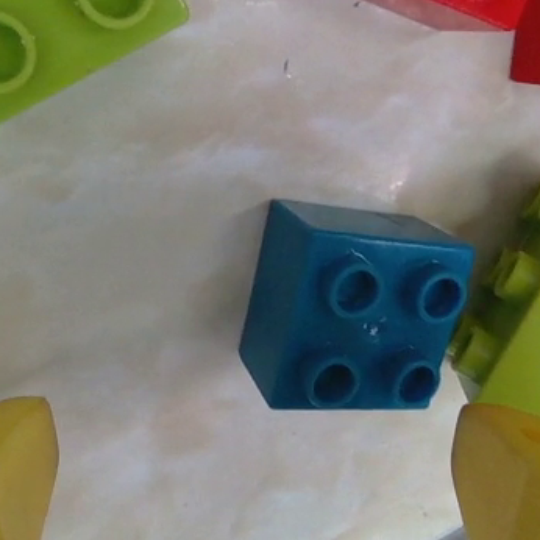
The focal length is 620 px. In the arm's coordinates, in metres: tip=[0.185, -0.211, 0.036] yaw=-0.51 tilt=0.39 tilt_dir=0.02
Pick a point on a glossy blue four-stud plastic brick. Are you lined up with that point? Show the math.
Glossy blue four-stud plastic brick: pixel (355, 305)
Where the gripper would land: (211, 355)
Error right in the picture ≈ 0.019 m
Error up in the picture ≈ 0.016 m
Picture right, in the arm's axes = (cos(yaw), sin(yaw)) = (cos(-0.51), sin(-0.51)) = (0.873, -0.488)
Picture up, in the arm's axes = (-sin(yaw), cos(yaw)) = (0.488, 0.873)
Move = error right × picture right + error up × picture up = 0.019 × (0.873, -0.488) + 0.016 × (0.488, 0.873) = (0.024, 0.005) m
Goal = tip + move = (0.185, -0.211) + (0.024, 0.005) = (0.209, -0.206) m
Distance to move = √(0.024² + 0.005²) = 0.025 m
Lined up (within 0.02 m)? 0.025 ≥ 0.02, so no
